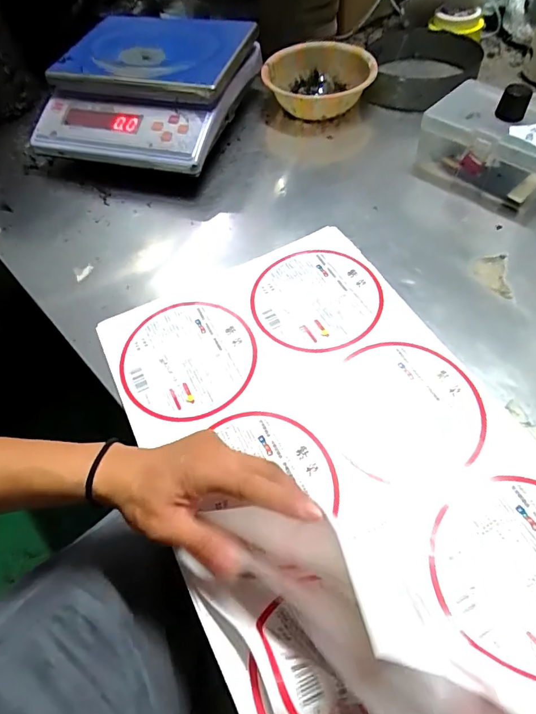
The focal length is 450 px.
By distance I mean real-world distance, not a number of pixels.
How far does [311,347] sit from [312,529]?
0.214 m

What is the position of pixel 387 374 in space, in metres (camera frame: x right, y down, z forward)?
(0.120, 0.016, 0.462)

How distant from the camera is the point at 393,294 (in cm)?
52.0

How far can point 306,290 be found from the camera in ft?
1.727

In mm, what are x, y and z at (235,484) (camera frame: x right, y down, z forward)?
(-22, 86, 312)

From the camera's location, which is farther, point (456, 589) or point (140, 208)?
point (140, 208)

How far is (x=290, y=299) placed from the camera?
1.716 feet

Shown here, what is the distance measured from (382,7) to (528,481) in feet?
3.043

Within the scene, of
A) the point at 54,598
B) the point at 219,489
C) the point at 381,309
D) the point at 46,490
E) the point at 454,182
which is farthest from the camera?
the point at 454,182

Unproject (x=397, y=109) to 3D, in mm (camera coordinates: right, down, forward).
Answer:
(214, -408, 732)

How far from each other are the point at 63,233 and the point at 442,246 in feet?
1.673

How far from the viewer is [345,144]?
0.746 m

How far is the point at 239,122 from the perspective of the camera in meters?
0.721

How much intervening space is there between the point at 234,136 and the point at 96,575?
62.8 cm

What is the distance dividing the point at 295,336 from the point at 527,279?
281 mm

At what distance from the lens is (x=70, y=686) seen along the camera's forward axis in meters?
0.353

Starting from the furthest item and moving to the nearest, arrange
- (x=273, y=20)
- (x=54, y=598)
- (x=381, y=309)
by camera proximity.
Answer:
(x=273, y=20)
(x=381, y=309)
(x=54, y=598)

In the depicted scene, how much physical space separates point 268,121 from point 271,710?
0.772 meters

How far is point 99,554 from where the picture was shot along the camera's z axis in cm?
44.1

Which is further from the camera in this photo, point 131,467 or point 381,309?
point 381,309

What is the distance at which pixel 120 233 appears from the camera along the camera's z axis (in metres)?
0.628

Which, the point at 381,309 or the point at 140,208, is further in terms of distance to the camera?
the point at 140,208

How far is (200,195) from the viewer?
650 mm
